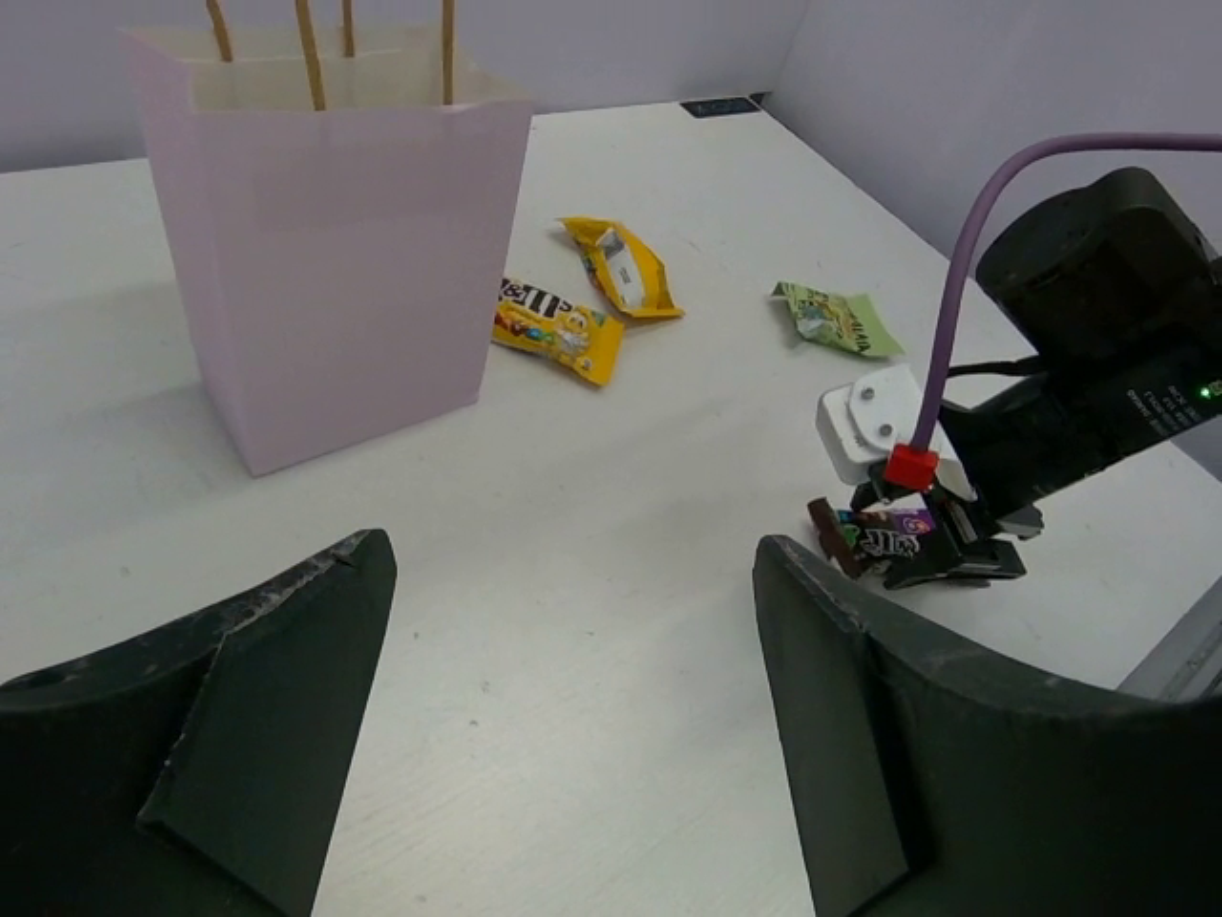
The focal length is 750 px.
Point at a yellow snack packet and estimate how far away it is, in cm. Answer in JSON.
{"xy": [631, 276], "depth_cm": 58.3}
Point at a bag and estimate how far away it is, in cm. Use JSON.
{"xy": [340, 220], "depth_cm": 33.7}
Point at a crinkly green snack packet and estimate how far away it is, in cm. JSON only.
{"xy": [833, 319], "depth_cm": 63.2}
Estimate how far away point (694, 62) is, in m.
0.832
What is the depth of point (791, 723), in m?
0.122
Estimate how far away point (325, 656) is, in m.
0.116
